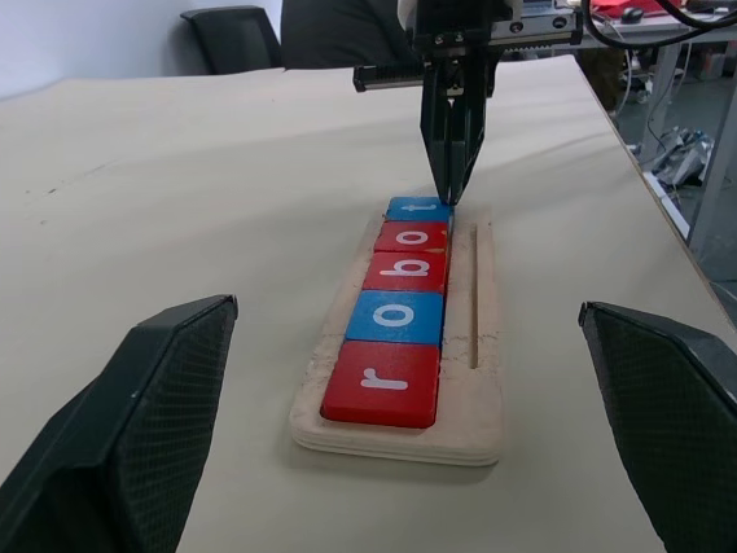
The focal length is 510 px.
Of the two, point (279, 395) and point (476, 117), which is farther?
point (476, 117)

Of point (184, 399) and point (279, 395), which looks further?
point (279, 395)

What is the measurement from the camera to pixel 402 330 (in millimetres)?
161

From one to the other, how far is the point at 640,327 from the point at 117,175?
37.5 centimetres

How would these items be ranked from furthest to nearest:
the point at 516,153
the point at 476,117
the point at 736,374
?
the point at 516,153 → the point at 476,117 → the point at 736,374

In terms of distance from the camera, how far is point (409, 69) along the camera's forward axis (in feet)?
0.882

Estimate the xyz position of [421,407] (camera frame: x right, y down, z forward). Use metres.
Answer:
(0.014, 0.034, 0.132)

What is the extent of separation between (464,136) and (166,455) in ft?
0.683

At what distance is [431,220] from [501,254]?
3.4 cm

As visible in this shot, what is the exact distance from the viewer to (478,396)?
0.140 metres

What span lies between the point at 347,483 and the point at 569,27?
22.1cm

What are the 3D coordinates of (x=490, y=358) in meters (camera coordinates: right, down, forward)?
(0.036, 0.025, 0.153)

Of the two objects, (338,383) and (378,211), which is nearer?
(338,383)

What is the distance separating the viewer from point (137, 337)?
0.074 m

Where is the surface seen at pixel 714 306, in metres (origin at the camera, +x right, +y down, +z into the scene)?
(0.126, 0.011, 0.184)

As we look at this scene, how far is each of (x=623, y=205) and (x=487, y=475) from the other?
0.185 meters

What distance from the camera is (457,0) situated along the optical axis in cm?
22.5

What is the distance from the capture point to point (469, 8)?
8.85 inches

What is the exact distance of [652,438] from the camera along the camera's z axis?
7.5cm

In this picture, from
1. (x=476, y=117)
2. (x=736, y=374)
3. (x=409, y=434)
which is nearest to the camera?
(x=736, y=374)

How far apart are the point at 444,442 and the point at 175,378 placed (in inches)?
3.09

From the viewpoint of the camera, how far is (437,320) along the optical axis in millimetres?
165

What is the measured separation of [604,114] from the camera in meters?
0.404
